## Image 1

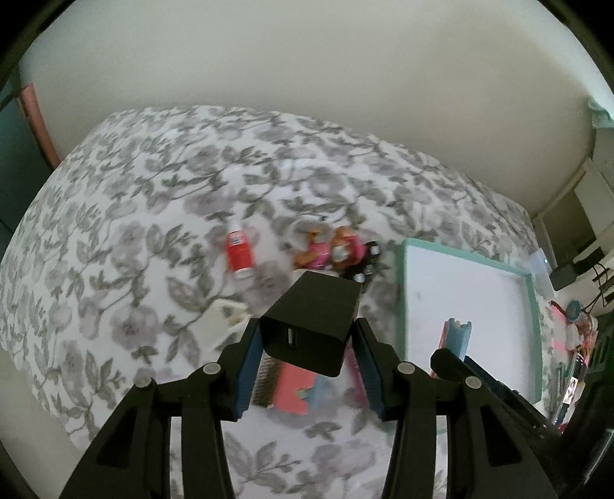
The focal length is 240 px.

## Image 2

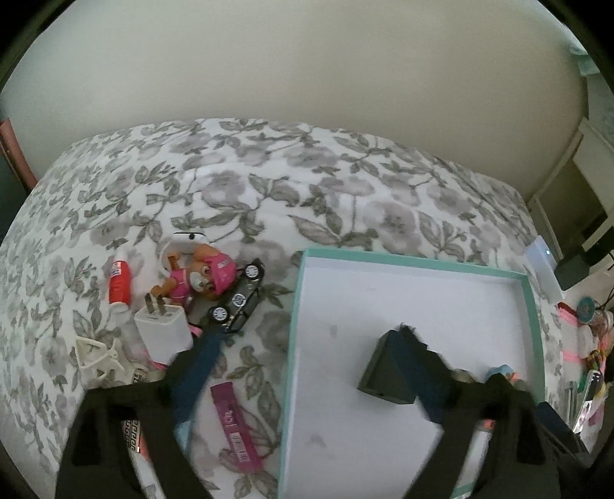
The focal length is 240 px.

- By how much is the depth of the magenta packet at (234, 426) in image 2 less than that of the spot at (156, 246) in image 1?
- 11.5 cm.
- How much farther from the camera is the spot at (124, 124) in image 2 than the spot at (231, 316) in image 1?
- 15.3 cm.
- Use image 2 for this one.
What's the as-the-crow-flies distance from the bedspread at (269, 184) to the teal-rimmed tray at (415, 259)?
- Roughly 17.6 cm.
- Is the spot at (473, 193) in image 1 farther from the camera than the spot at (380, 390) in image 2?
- Yes.
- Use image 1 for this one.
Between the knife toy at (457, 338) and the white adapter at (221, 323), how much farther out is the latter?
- Roughly 9.0 cm.
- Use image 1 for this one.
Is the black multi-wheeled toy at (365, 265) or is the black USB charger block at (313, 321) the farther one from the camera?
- The black multi-wheeled toy.
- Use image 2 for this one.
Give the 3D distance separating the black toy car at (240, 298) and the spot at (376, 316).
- Roughly 11.8 cm.
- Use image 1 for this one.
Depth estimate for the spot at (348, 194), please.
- Roughly 32.5 cm.
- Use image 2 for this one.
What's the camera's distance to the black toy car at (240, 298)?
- Roughly 17.6 cm.
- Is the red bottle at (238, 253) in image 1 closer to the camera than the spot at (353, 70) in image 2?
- Yes.
